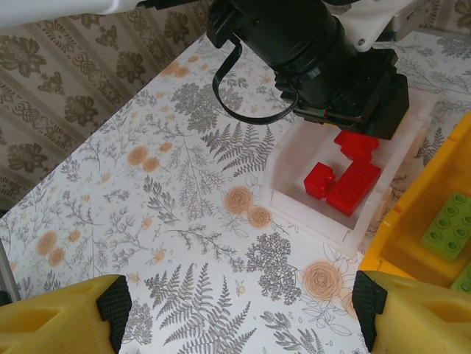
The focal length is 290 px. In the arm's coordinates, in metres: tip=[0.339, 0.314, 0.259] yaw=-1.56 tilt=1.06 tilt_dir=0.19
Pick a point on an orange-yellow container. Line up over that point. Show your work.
Orange-yellow container: pixel (412, 236)
Spot straight below the gripper: (312, 340)
Gap right in the image ~ 0.119 m
Gap up in the image ~ 0.090 m
Image right, in the arm's axes = (cos(yaw), sin(yaw)) = (cos(-1.56), sin(-1.56)) = (0.011, -1.000)
Image up, in the arm's axes = (-sin(yaw), cos(yaw)) = (1.000, 0.011)
Move = gap right * image right + gap up * image up = 0.119 * (0.011, -1.000) + 0.090 * (1.000, 0.011) = (0.091, -0.118) m
Target = tip + move = (0.339, 0.314) + (0.091, -0.118) = (0.430, 0.196) m
Distance to move = sqrt(0.091**2 + (-0.118)**2) = 0.149 m
Lined up to begin with (within 0.02 m)? 0.149 >= 0.02, so no
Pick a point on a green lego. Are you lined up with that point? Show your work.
Green lego: pixel (449, 225)
Spot straight below the gripper: (312, 340)
Gap right in the image ~ 0.149 m
Gap up in the image ~ 0.089 m
Image right, in the arm's axes = (cos(yaw), sin(yaw)) = (cos(-1.56), sin(-1.56)) = (0.011, -1.000)
Image up, in the arm's axes = (-sin(yaw), cos(yaw)) = (1.000, 0.011)
Move = gap right * image right + gap up * image up = 0.149 * (0.011, -1.000) + 0.089 * (1.000, 0.011) = (0.091, -0.148) m
Target = tip + move = (0.339, 0.314) + (0.091, -0.148) = (0.430, 0.166) m
Distance to move = sqrt(0.091**2 + (-0.148)**2) = 0.174 m
Lined up (within 0.02 m)? 0.174 >= 0.02, so no
